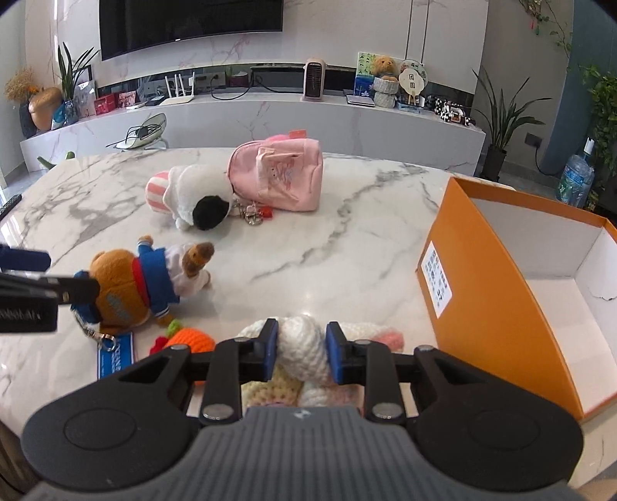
1. Work out whether point (96, 108) or point (162, 209) is the more distant one.
(1) point (96, 108)
(2) point (162, 209)
1
2. Which is closest to the camera between point (80, 226) and point (408, 77)?
(1) point (80, 226)
(2) point (408, 77)
1
3. I'm wondering how far point (96, 108) is from point (512, 103).
(1) 2.72 meters
(2) 4.48 meters
(3) 7.37 meters
(4) 1.65 meters
1
4. I need to know which of point (243, 50) and point (228, 26) is farther from the camera.
(1) point (228, 26)
(2) point (243, 50)
2
5. Depth reading at point (512, 103)?
(1) 2.36 meters
(2) 1.20 meters
2
